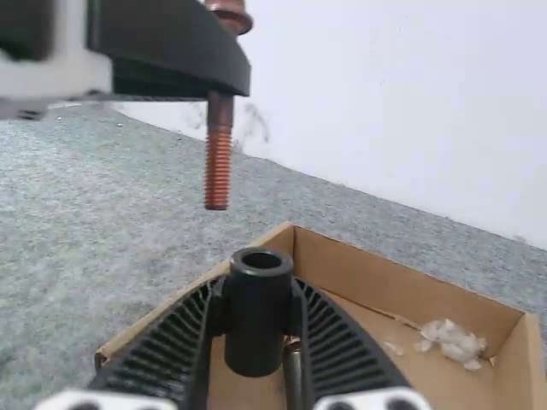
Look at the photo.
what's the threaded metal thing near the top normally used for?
fastening parts together
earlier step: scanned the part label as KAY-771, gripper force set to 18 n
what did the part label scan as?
KAY-771
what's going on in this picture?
a gripper holds a black hollow cylinder under a copper-coloured threaded bolt, with an open cardboard box on a grey carpet-like surface behind.
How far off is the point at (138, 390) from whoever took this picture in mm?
77 millimetres
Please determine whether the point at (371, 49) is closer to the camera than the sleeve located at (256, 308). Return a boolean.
false
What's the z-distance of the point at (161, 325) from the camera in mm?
97 millimetres
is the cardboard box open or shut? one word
open
